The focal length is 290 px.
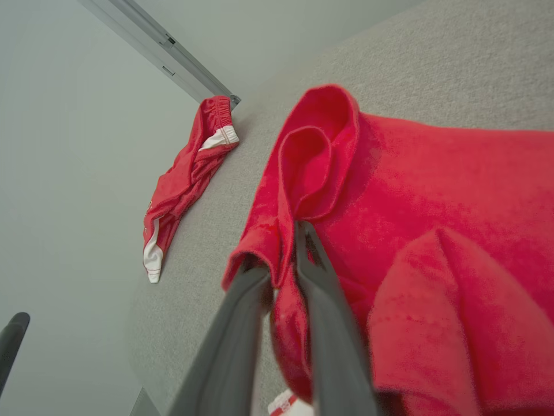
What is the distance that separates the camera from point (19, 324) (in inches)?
6.57

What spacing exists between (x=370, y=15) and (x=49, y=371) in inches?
44.45

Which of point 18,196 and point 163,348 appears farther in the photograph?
point 18,196

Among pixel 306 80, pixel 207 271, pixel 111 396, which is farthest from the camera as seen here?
pixel 111 396

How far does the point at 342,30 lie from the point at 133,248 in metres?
0.787

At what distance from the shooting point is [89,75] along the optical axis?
2.332ft

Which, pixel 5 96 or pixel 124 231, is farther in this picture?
pixel 124 231

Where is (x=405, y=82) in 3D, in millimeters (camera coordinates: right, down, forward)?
(106, -103, 233)

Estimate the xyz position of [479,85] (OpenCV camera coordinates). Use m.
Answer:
(0.133, -0.081, 0.183)

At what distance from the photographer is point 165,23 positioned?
0.828 m

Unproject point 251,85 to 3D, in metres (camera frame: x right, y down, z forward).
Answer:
(-0.084, -0.405, 0.933)

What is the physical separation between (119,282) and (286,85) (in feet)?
2.324

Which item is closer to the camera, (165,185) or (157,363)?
(157,363)

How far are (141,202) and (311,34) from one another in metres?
0.638

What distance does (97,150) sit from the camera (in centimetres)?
73.4

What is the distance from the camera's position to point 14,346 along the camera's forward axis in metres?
0.162

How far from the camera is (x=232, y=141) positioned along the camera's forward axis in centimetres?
39.0

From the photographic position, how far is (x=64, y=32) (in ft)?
2.204

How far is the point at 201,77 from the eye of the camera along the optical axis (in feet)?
3.065

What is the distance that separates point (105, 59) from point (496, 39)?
2.798ft

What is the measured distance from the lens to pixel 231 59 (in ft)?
2.830

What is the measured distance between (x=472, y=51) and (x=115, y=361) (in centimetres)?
99.3

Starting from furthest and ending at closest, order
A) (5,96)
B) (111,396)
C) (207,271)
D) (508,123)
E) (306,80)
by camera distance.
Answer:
(111,396), (5,96), (306,80), (207,271), (508,123)
